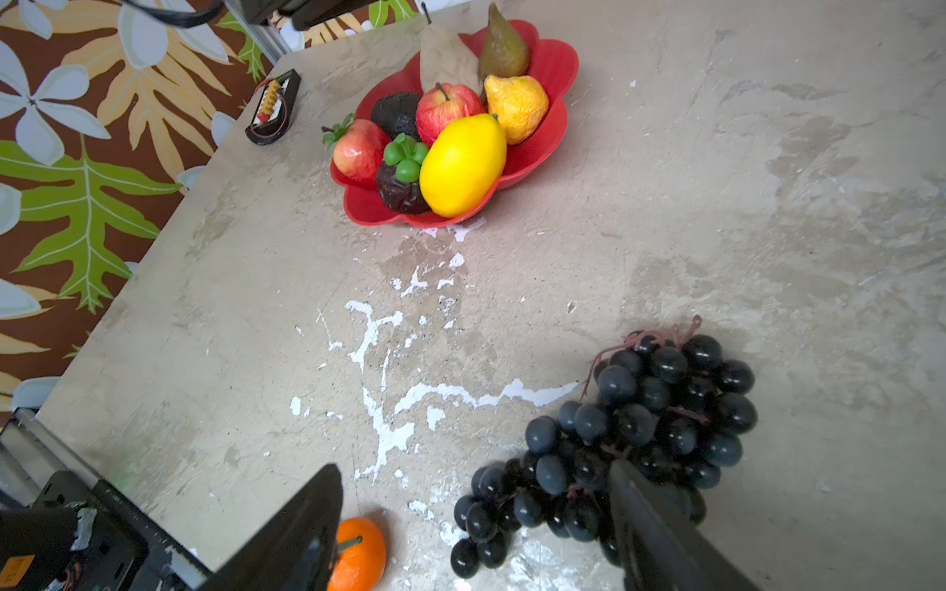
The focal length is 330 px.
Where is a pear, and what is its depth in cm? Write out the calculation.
Position in the image: (504, 60)
Edges: (485, 40), (528, 48)
Span in pixels = √((528 - 485)² + (48 - 40)²) = 44 px
Actual span ≈ 4.2 cm
Depth = focal length × actual span / span in pixels = 330 × 4.2 / 44 = 31.5 cm
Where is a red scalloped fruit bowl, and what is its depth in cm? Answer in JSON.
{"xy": [553, 68], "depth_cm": 31.1}
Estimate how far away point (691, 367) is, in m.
0.181
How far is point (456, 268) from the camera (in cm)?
30.2
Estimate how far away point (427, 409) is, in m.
0.256
